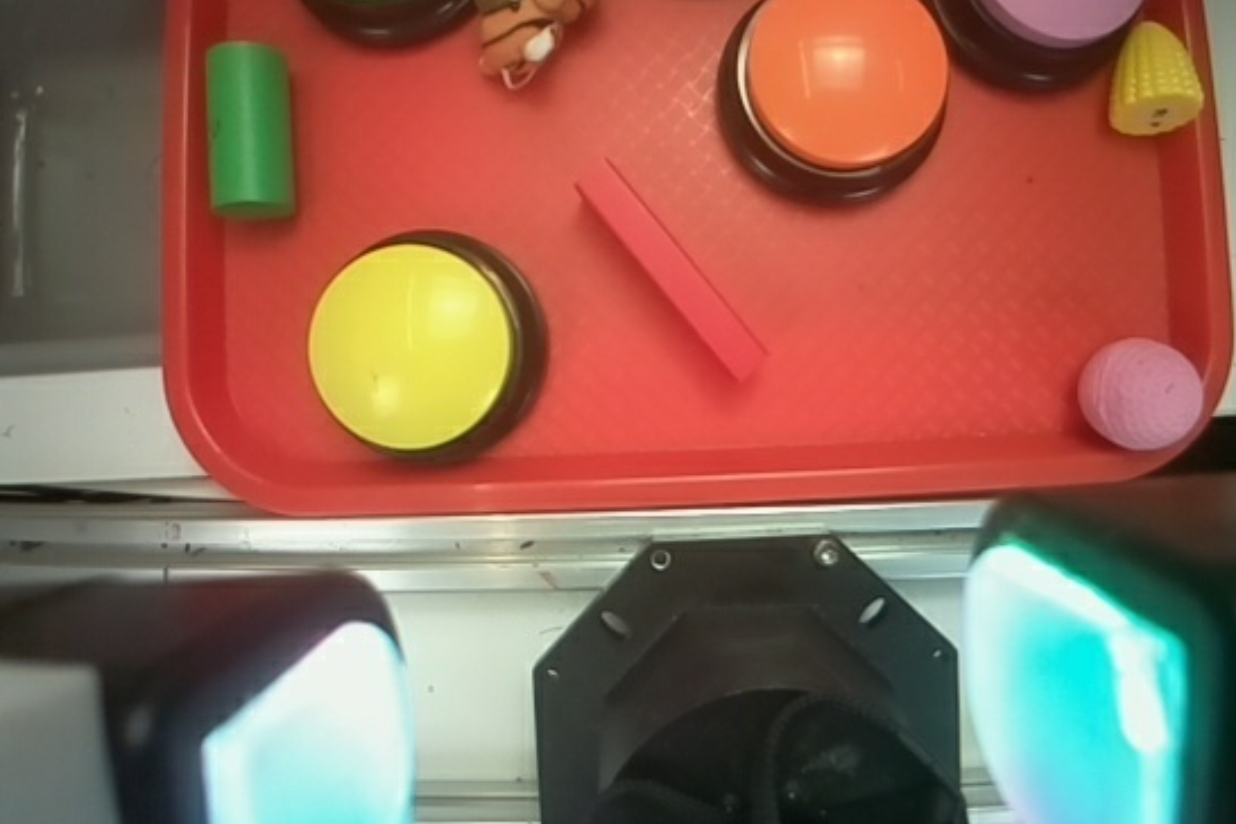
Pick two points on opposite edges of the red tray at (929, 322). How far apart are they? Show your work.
True size ≈ 40.8 cm
Opposite edges: (166, 153), (1219, 153)
Apparent size = 1219 − 166 = 1053 px
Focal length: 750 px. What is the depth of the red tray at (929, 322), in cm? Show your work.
Distance = focal length × true size / apparent size = 750 × 40.8 / 1053 = 29.1 cm
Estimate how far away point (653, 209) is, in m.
0.29
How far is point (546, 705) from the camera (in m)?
0.28
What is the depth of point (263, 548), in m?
0.28
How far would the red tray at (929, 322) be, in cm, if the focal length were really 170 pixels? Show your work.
Distance = focal length × true size / apparent size = 170 × 40.8 / 1053 = 6.6 cm
